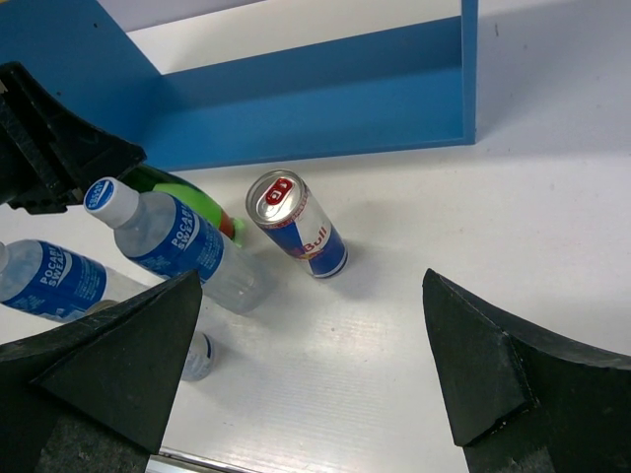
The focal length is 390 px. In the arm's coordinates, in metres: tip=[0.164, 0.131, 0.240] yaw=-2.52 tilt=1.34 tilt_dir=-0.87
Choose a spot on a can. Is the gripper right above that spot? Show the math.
Can: pixel (281, 206)
Spot straight below the gripper: (404, 363)
Error right in the image ≈ -0.068 m
Error up in the image ≈ 0.106 m
Image right, in the arm's axes = (cos(yaw), sin(yaw)) = (cos(-2.52), sin(-2.52)) = (-0.813, -0.582)
Image up, in the arm's axes = (-sin(yaw), cos(yaw)) = (0.582, -0.813)
Move = error right × image right + error up × image up = -0.068 × (-0.813, -0.582) + 0.106 × (0.582, -0.813) = (0.117, -0.047) m
New position = tip + move = (0.164, 0.131) + (0.117, -0.047) = (0.281, 0.084) m
Length of the move = √(0.117² + (-0.047)²) = 0.126 m
Lined up (within 0.02 m)? 0.126 ≥ 0.02, so no
